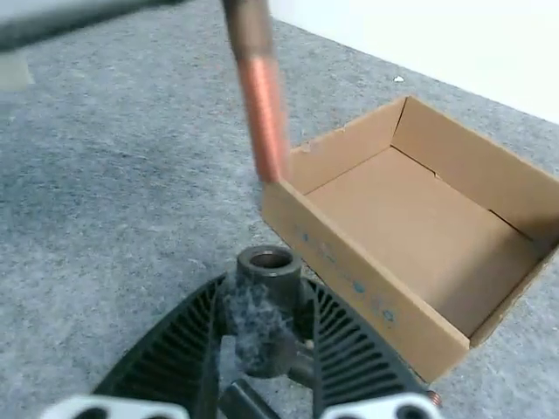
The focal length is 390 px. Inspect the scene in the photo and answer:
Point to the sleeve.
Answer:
(265, 300)

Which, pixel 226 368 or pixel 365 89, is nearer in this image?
pixel 226 368

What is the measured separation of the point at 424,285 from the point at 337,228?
82 millimetres

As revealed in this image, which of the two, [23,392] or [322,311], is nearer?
[322,311]

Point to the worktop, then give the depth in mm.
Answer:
[105,218], 278 mm

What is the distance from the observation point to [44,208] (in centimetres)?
28.0

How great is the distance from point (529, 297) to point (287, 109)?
0.26 m

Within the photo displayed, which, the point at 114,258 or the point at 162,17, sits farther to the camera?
the point at 162,17

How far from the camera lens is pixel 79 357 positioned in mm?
214

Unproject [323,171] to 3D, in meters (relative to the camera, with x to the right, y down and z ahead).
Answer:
(0.026, -0.029, 0.299)

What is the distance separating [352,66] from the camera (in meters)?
0.45

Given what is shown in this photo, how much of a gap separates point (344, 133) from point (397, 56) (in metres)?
0.22

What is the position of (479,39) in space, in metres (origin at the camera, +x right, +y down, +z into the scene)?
(0.189, -0.170, 0.395)

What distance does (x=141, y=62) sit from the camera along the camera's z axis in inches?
16.75

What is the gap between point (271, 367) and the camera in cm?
11.1

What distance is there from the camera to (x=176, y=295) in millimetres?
243

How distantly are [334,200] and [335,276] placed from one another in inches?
3.18

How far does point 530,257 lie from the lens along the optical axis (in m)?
0.28

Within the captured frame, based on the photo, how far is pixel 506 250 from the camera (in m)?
0.28
